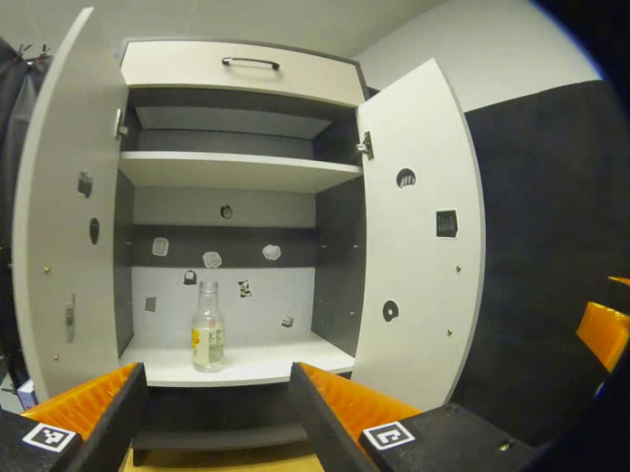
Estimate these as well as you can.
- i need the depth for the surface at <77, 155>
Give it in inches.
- 8.2 inches
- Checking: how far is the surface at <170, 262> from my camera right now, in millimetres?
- 620 millimetres
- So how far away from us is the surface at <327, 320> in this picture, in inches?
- 27.2 inches
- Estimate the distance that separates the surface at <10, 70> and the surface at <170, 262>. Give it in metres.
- 0.913 metres
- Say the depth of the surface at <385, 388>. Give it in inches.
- 16.9 inches
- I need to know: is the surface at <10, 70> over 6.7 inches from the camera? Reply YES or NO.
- YES
